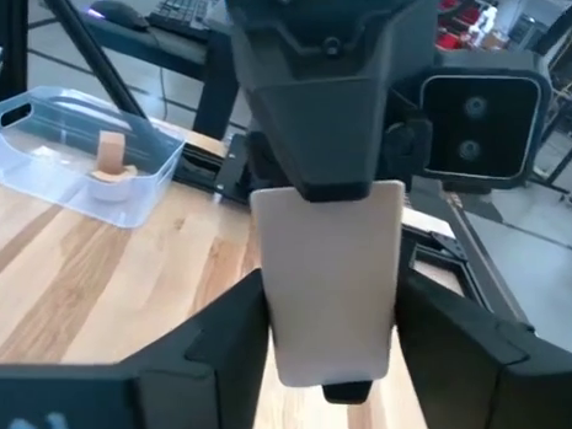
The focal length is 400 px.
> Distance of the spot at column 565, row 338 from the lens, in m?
2.351 m
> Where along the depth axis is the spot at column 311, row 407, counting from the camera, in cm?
38.2 cm
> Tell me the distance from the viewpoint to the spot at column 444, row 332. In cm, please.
7.5 cm
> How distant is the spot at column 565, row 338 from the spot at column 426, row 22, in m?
2.903 m
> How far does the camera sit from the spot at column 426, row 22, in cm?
12.0 cm
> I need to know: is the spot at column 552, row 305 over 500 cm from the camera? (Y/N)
N
